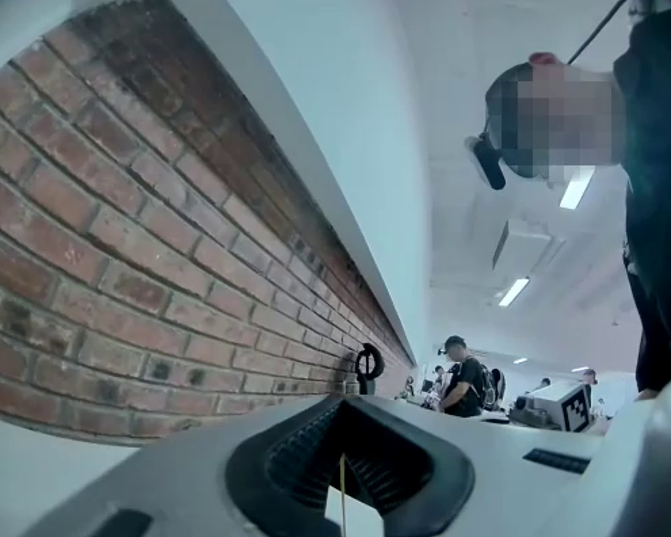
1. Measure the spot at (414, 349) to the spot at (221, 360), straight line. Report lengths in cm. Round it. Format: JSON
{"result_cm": 275}
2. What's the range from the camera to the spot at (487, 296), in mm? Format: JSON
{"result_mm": 3568}
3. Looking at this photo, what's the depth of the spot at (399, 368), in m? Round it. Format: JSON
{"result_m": 2.53}
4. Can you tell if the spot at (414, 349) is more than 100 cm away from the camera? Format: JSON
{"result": true}
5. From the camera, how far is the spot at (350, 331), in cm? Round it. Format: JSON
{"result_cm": 98}
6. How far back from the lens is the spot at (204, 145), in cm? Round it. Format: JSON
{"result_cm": 34}
